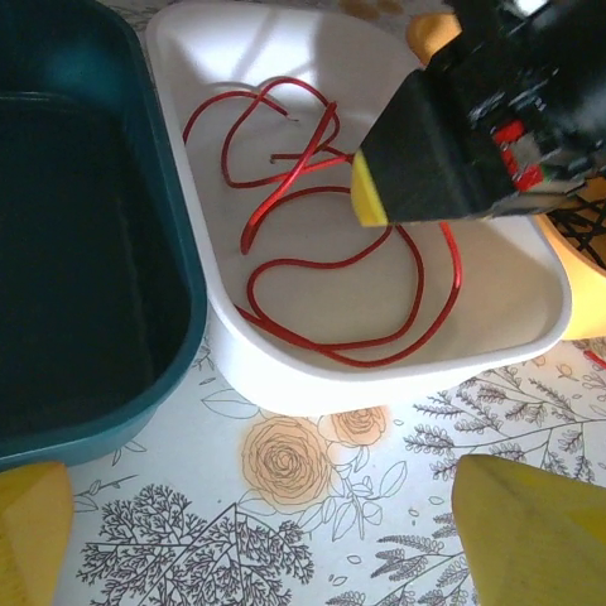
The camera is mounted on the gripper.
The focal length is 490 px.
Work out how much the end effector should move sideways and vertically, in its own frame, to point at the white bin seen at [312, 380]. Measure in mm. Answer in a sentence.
The sideways and vertical offset from the gripper's axis to the white bin seen at [312, 380] is 17 mm to the right and 21 mm down.
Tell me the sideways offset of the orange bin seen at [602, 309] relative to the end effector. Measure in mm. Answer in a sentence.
The side offset from the fingertips to the orange bin seen at [602, 309] works out to 170 mm to the right.
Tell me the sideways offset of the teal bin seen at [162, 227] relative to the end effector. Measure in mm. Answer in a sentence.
The side offset from the fingertips to the teal bin seen at [162, 227] works out to 39 mm to the left.
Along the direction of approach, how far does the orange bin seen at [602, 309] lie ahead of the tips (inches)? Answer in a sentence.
The fingertips would draw even with the orange bin seen at [602, 309] after a forward move of 5.7 in.
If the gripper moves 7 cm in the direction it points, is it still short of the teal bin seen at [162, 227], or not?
yes
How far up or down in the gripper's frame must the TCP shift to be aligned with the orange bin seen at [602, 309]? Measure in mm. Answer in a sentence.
In the gripper's frame, the vertical correction needed to align with the orange bin seen at [602, 309] is 35 mm down.
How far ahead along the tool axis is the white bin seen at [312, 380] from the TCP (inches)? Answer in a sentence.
Along where the gripper points, the separation between its tips and the white bin seen at [312, 380] is 2.6 in.
